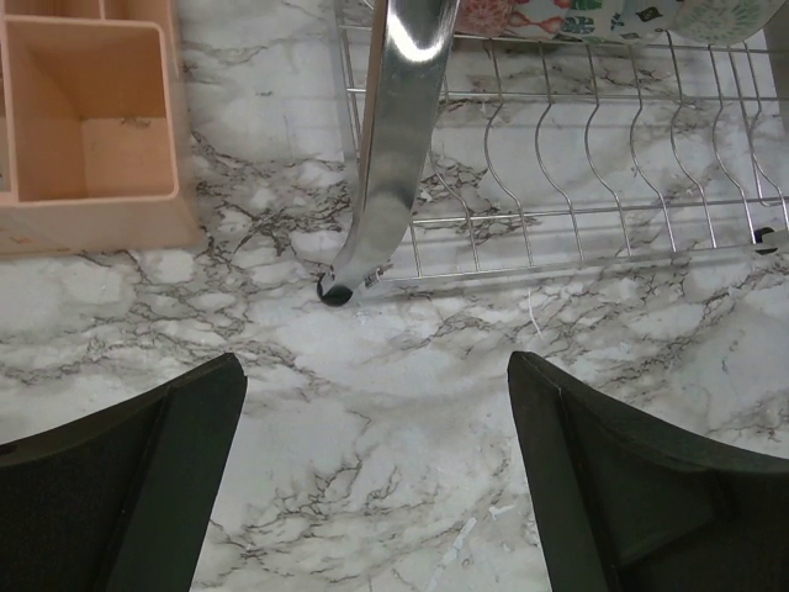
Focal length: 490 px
the small red flower-patterned bowl located at column 483, row 25 sideways correction (mm):
right by 58
end effector lateral offset to the rack leg located at column 412, row 30 (mm):
right by 11
distance camera to the rack leg located at column 412, row 30 (mm):
115
fingertip plane to the small red flower-patterned bowl located at column 483, row 25 (mm):
220
